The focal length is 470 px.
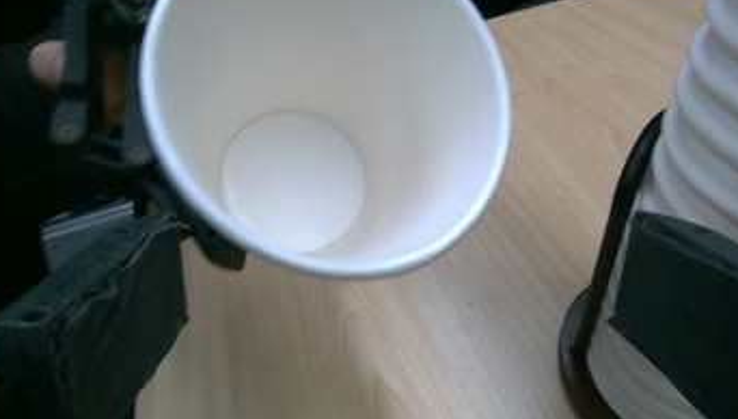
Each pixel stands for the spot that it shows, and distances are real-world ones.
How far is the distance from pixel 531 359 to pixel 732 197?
0.148 meters

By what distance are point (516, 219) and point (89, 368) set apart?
284 millimetres

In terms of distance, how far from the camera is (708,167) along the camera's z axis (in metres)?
0.126

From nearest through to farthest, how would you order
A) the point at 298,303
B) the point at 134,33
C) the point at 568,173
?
the point at 134,33, the point at 298,303, the point at 568,173

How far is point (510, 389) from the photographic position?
235mm

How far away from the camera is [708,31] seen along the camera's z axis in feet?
0.416

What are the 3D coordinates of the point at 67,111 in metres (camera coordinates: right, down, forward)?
(-0.099, -0.032, 0.151)

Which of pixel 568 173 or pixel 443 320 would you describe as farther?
pixel 568 173

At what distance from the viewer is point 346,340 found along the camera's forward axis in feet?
0.867

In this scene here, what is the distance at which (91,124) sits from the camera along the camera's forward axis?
5.93 inches

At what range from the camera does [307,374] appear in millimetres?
252

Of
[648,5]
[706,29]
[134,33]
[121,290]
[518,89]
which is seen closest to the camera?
[121,290]

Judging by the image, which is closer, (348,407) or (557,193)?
(348,407)

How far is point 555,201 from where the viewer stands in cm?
31.9

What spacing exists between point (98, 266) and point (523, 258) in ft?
0.850

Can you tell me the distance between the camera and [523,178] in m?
0.339

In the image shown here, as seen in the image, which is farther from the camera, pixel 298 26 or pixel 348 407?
pixel 348 407

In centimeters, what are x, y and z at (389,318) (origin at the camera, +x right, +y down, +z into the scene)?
(1.2, 6.2, 27.1)

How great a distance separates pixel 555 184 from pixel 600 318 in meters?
0.149

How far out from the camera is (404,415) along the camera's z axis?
0.761 ft

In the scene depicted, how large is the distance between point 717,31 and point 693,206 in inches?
1.79

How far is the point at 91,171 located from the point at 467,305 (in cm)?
20.1

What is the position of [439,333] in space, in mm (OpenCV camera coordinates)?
(39, 68, 261)
